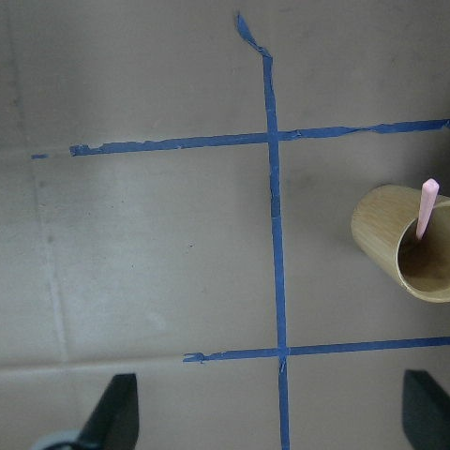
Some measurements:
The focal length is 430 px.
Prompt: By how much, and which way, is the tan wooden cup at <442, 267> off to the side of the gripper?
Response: Right by 17.4 centimetres.

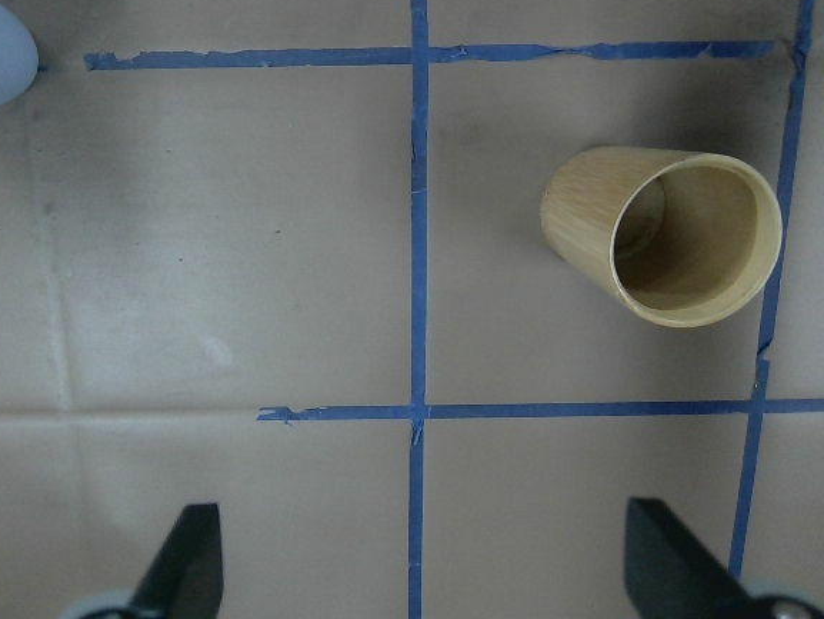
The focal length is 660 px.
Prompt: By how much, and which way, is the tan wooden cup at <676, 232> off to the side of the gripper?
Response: Right by 17.1 centimetres.

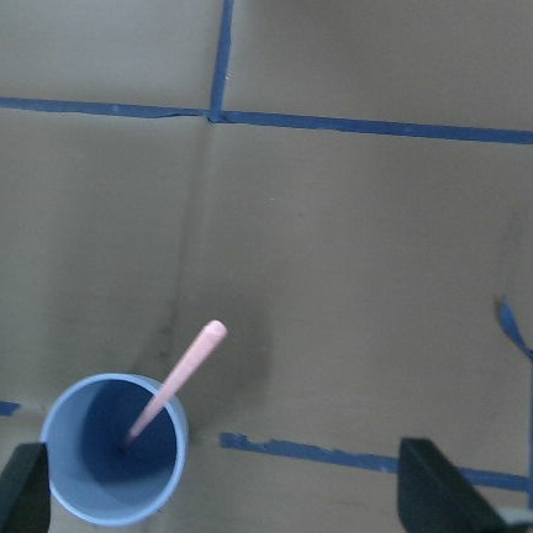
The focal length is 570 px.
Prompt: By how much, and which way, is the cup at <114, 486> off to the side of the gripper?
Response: Left by 5.2 centimetres.

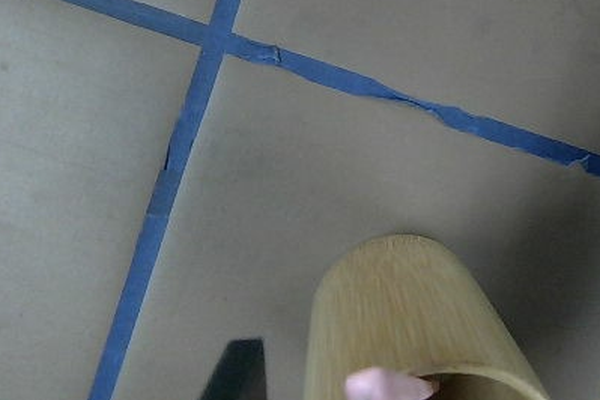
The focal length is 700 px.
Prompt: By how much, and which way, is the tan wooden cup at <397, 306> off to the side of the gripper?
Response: Left by 1.3 centimetres.

